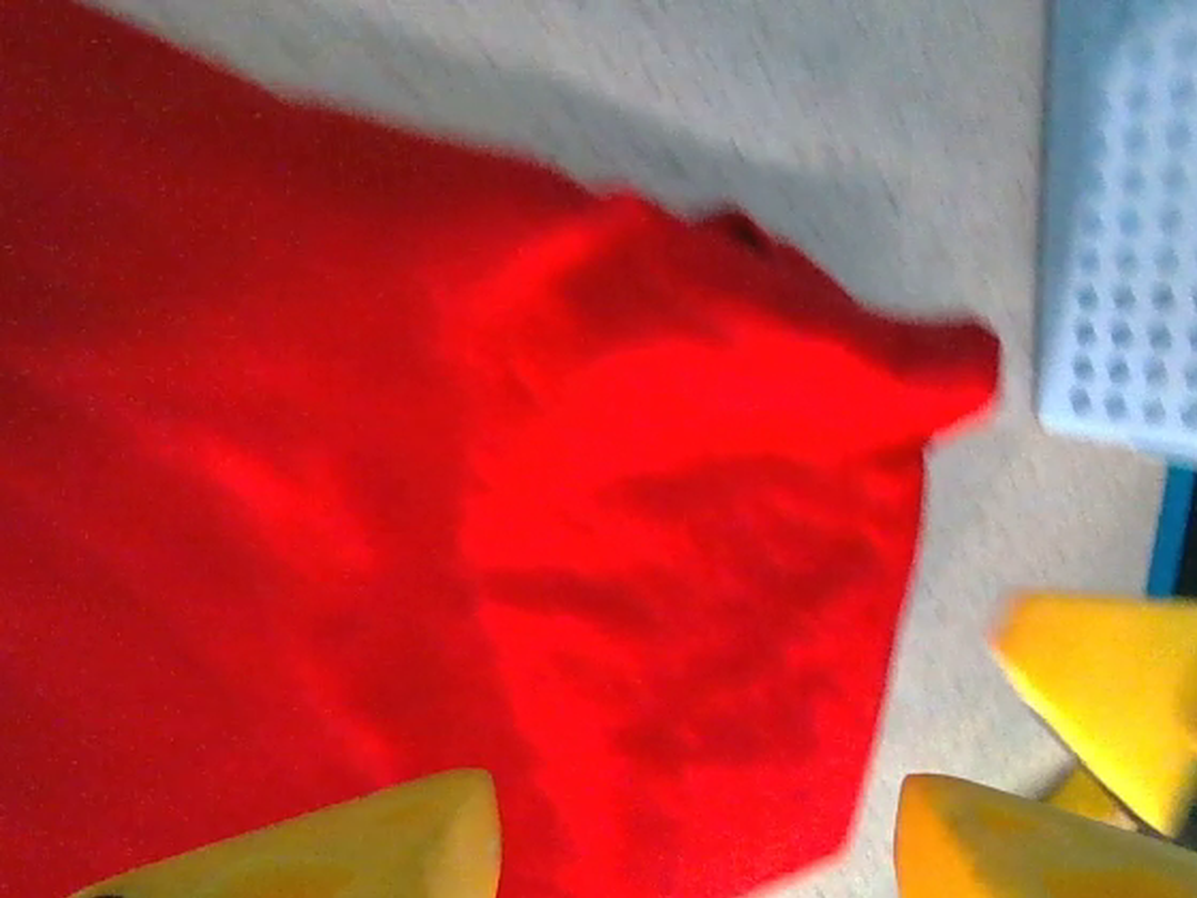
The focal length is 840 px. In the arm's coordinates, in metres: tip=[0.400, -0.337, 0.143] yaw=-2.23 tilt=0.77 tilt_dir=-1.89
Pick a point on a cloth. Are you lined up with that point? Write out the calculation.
Cloth: at (430, 492)
Where the gripper would land if lowered vertically: (348, 589)
Error right in the picture ≈ 0.018 m
Error up in the picture ≈ 0.018 m
Picture right, in the arm's axes = (cos(yaw), sin(yaw)) = (cos(-2.23), sin(-2.23)) = (-0.612, -0.790)
Picture up, in the arm's axes = (-sin(yaw), cos(yaw)) = (0.790, -0.612)
Move = error right × picture right + error up × picture up = 0.018 × (-0.612, -0.790) + 0.018 × (0.790, -0.612) = (0.003, -0.025) m
Goal = tip + move = (0.400, -0.337) + (0.003, -0.025) = (0.403, -0.362) m
Distance to move = √(0.003² + (-0.025)²) = 0.025 m
Lined up (within 0.02 m)? 0.025 ≥ 0.02, so no
